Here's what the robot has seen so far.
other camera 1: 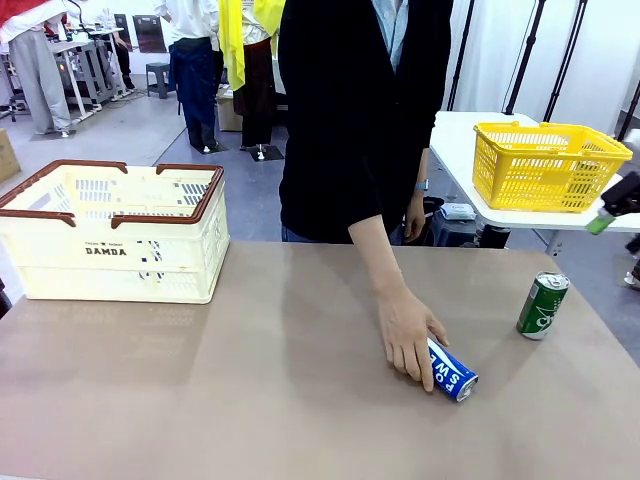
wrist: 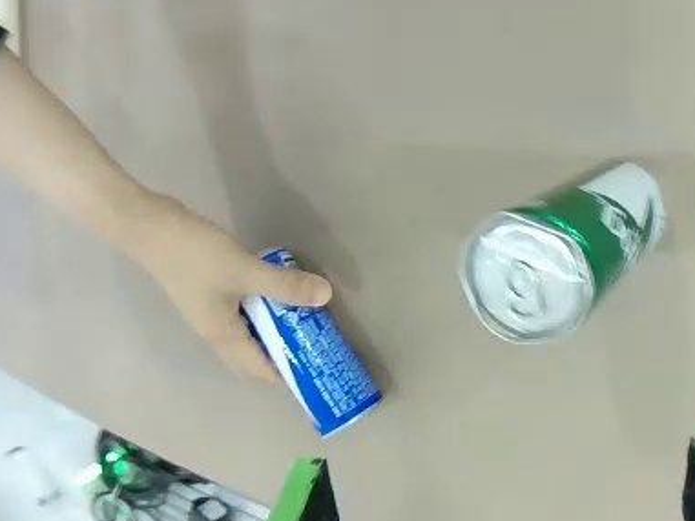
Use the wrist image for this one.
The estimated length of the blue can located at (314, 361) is 9.7 cm.
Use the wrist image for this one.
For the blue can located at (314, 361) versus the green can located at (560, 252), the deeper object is the blue can.
